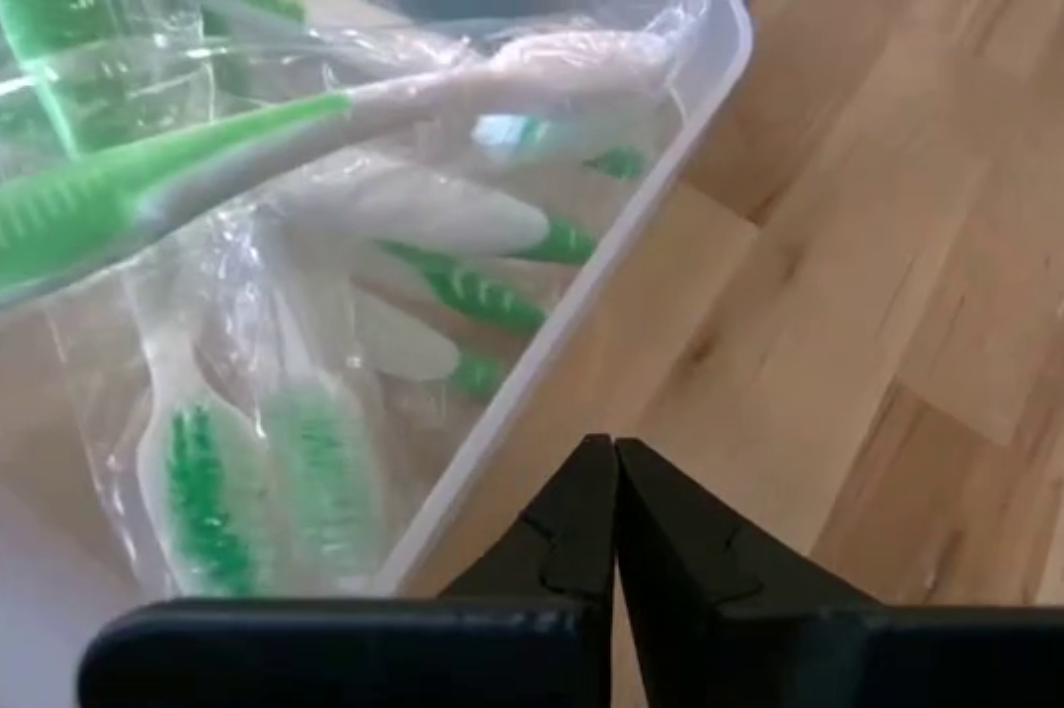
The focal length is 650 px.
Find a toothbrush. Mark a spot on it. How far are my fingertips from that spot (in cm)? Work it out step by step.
Where the fingertips would meet: at (611, 477), depth ≈ 11.0 cm
Toothbrush: at (412, 354), depth ≈ 13.0 cm
Forward = object depth − fingertip depth = 13.0 − 11.0 = 2.0 cm
Right of the fingertips ≈ -3.8 cm
Down from the fingertips ≈ -2.1 cm
Straight-line distance = √(forward² + right² + down²) = √(2.0² + (-3.8)² + (-2.1)²) = 4.8 cm
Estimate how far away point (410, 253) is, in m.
0.139
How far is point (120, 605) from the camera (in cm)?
10.9
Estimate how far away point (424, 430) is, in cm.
12.5
